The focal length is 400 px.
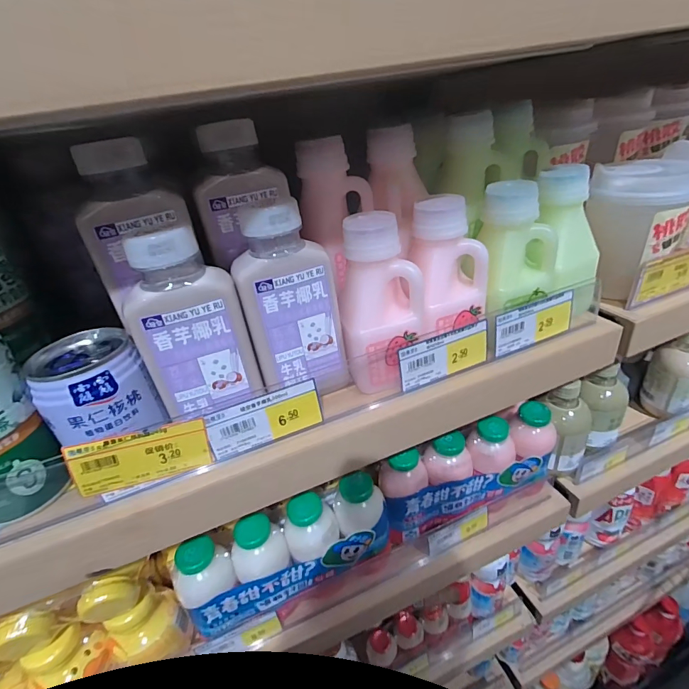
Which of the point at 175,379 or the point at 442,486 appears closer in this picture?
the point at 175,379

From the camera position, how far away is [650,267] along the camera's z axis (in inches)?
14.13

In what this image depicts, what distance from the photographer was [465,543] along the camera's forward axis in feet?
1.489

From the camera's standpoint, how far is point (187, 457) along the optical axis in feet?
0.860

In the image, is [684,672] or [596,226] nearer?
[596,226]

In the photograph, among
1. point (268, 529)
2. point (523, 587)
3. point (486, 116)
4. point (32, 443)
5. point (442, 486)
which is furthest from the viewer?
point (523, 587)

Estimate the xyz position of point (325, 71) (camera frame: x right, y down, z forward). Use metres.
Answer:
(-0.009, -0.132, 0.193)

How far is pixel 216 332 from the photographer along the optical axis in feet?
0.841

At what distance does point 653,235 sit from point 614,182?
57mm

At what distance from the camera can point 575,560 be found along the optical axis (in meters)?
0.708

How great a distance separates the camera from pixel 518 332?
1.085ft

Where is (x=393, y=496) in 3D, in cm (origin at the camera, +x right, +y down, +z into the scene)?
(5.2, 16.0, 41.7)

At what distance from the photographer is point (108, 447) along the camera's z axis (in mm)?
240

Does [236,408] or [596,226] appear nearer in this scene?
[236,408]

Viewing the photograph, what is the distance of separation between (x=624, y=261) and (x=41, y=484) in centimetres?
48.7

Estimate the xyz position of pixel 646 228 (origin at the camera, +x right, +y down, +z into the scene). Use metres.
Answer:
(0.262, -0.101, 0.345)

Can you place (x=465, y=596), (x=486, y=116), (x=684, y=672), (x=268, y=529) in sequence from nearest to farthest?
(x=486, y=116), (x=268, y=529), (x=465, y=596), (x=684, y=672)

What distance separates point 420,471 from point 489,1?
1.253ft

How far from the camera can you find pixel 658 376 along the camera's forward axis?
566 mm

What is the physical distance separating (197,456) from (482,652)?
64.8cm

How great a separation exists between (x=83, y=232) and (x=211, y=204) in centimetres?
8.0

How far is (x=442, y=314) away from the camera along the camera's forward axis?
31.1cm

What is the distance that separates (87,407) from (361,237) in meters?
0.197
